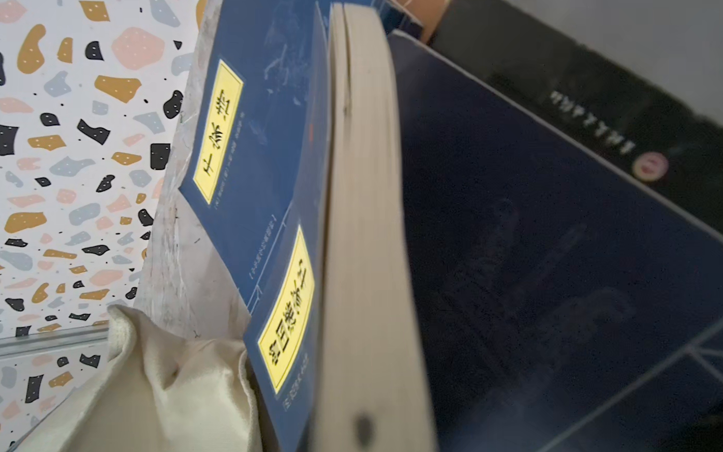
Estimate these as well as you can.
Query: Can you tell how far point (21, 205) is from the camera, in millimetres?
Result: Roughly 533 millimetres from the viewpoint.
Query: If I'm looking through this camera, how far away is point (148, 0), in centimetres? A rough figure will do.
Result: Around 42 centimetres.
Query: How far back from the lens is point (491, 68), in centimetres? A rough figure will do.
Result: Depth: 11 centimetres.
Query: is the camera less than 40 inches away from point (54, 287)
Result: yes
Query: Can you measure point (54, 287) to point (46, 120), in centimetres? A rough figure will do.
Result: 38 centimetres
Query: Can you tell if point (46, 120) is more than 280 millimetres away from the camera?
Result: yes
